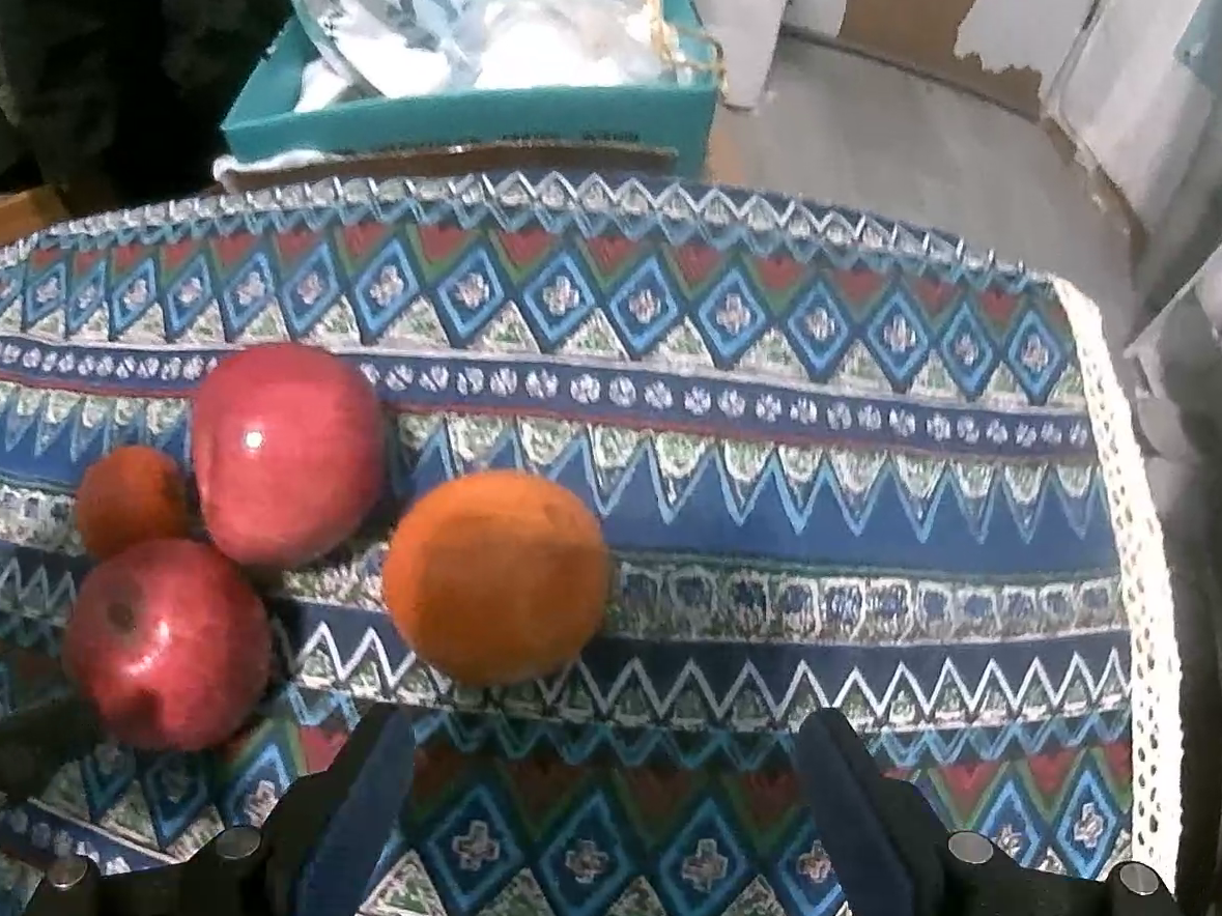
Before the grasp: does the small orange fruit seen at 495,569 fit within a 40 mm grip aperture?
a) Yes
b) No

b) No

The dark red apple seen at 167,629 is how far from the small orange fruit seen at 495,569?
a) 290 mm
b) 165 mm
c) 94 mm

c) 94 mm

